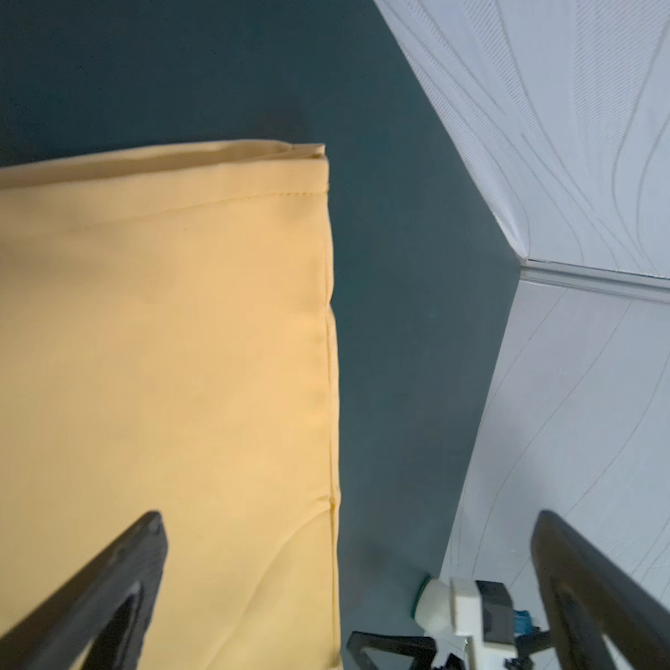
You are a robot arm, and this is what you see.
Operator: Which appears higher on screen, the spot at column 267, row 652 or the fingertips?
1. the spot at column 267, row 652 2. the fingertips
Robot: 2
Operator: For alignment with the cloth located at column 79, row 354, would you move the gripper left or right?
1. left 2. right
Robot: 1
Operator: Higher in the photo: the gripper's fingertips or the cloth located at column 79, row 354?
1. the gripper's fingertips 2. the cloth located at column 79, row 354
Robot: 2
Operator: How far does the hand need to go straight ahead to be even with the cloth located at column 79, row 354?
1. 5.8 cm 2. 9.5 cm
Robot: 1
